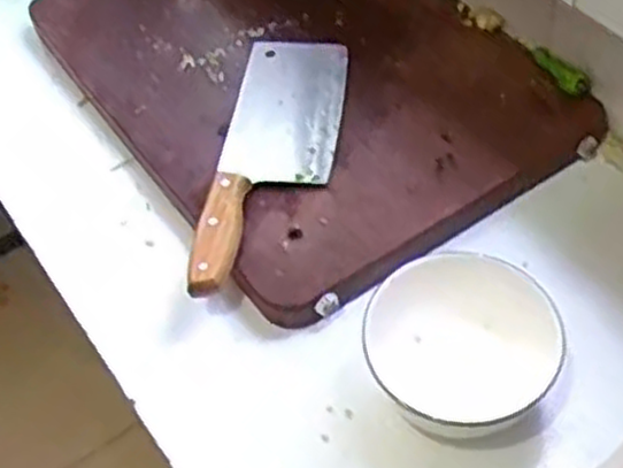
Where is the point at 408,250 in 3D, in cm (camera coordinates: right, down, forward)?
(7.5, 1.2, 69.0)

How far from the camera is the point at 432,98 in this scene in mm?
790

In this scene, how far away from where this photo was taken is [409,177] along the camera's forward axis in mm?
734

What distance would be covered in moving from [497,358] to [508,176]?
0.547 feet

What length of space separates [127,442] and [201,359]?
36.72 inches

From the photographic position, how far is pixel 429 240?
0.698 m

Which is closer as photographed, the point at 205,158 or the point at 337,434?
the point at 337,434

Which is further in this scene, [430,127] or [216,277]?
[430,127]

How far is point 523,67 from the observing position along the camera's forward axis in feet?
2.753

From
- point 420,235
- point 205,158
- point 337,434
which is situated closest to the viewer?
point 337,434

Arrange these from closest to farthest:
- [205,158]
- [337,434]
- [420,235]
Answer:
[337,434], [420,235], [205,158]

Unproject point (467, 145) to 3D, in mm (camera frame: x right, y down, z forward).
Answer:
(133, -76, 759)

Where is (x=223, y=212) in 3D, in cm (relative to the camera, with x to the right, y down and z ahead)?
(-6.6, -1.7, 68.3)

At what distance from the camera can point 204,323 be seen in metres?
0.702

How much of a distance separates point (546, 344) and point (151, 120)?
42.7 cm

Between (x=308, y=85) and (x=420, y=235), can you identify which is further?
(x=308, y=85)

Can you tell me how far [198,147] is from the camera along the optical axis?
2.656 feet

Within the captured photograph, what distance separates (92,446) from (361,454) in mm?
1014

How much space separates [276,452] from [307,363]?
6.8cm

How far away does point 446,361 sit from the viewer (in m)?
0.653

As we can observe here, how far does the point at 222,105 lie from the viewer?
823mm

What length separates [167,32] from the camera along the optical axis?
0.902m

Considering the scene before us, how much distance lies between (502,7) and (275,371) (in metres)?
0.420
